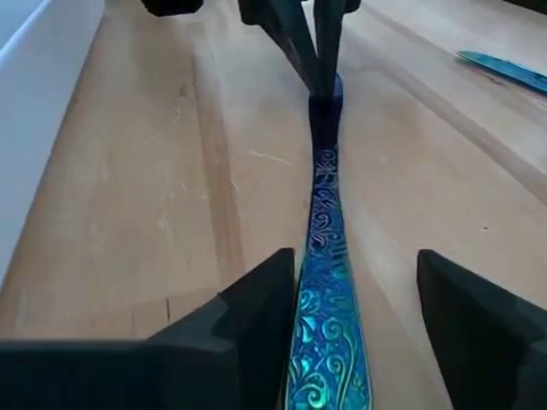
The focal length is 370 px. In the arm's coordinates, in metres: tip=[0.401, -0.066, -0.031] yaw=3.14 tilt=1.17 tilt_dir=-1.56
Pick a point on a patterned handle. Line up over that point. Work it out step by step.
Patterned handle: pixel (327, 286)
Spot straight below the gripper: (357, 270)
Offset right in the picture ≈ -0.009 m
Offset up in the picture ≈ -0.013 m
Picture right, in the arm's axes = (cos(yaw), sin(yaw)) = (cos(3.14), sin(3.14)) = (-1.000, 0.002)
Picture up, in the arm's axes = (-sin(yaw), cos(yaw)) = (-0.002, -1.000)
Move = offset right × picture right + offset up × picture up = -0.009 × (-1.000, 0.002) + (-0.013) × (-0.002, -1.000) = (0.009, 0.013) m
Target = tip + move = (0.401, -0.066) + (0.009, 0.013) = (0.410, -0.053) m
Length of the move = √(0.009² + 0.013²) = 0.016 m
Already lined up (within 0.02 m)? 0.016 < 0.02, so yes
